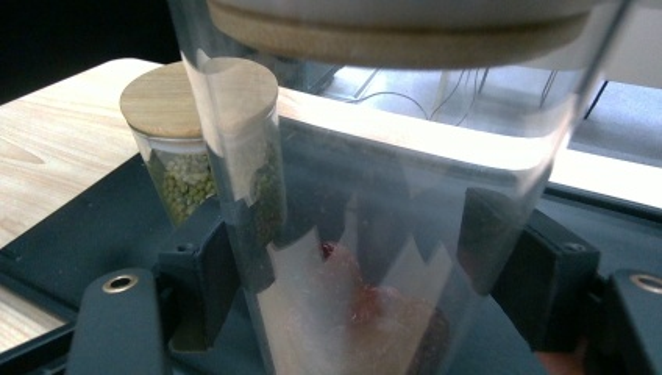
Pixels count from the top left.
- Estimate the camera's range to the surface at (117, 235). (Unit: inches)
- approx. 7.9 in
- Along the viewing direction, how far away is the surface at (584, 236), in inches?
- approx. 8.0 in
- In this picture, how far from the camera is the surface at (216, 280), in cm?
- approx. 7.6 cm
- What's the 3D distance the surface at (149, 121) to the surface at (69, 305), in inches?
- approx. 4.3 in
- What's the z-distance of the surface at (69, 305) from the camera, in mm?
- approx. 169 mm
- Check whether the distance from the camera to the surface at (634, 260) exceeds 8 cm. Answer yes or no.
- yes
